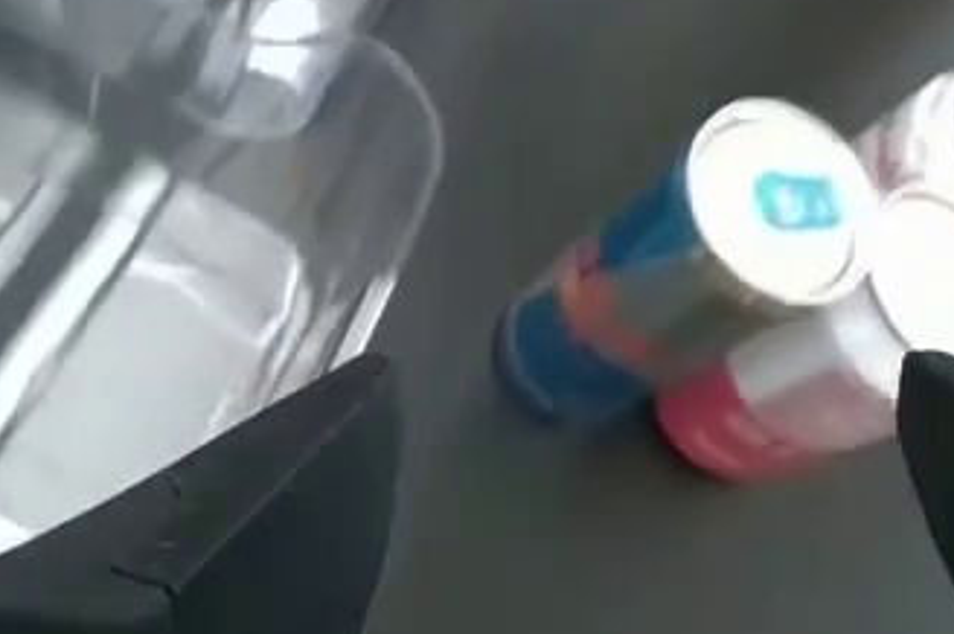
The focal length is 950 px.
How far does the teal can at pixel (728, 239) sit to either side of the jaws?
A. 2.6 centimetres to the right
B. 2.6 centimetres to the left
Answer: A. 2.6 centimetres to the right
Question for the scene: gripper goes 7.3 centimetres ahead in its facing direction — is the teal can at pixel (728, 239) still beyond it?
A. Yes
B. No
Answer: A. Yes
